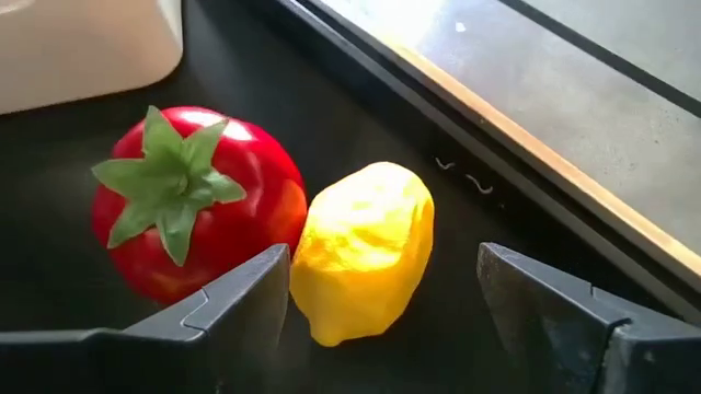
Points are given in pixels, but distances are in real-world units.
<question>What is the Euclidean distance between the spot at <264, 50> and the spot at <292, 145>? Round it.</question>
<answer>7 cm</answer>
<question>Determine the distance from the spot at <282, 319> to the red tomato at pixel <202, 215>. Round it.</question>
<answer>4 cm</answer>
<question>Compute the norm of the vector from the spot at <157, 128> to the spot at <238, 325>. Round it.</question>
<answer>7 cm</answer>
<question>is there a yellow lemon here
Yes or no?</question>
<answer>yes</answer>
